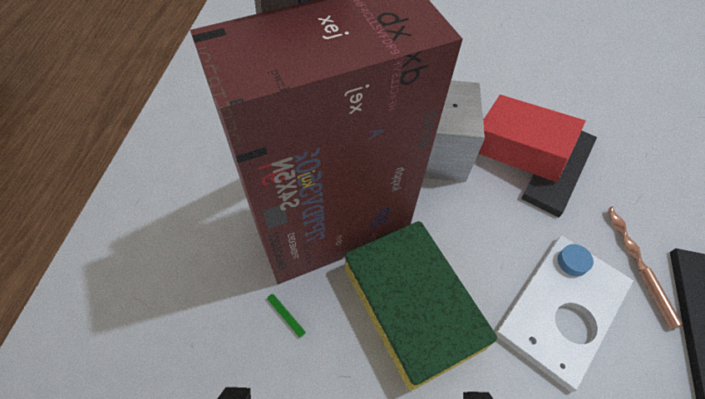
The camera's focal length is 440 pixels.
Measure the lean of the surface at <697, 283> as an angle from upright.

90°

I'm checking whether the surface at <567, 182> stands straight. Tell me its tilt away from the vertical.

90°

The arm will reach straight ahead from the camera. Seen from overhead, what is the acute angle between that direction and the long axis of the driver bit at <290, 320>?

45°

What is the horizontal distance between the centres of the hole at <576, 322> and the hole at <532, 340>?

4 cm

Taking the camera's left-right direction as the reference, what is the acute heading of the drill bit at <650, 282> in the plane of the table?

81°

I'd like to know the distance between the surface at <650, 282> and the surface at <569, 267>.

7 cm

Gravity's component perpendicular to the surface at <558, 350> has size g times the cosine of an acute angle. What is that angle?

0°

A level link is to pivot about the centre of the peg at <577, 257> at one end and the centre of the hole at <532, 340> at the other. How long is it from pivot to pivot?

8 cm

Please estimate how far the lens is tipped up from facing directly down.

32°

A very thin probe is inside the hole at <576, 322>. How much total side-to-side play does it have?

3 cm

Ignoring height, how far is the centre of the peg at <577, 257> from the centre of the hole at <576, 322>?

5 cm

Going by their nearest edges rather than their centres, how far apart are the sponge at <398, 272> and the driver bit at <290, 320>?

5 cm

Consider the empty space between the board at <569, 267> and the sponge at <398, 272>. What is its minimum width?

1 cm

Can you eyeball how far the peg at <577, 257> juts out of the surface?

1 cm

